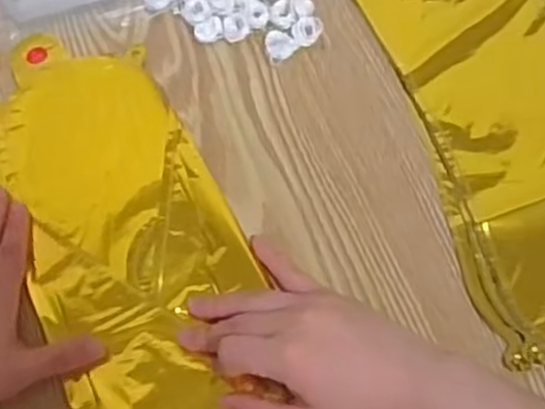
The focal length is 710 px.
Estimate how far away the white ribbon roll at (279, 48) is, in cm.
50.0
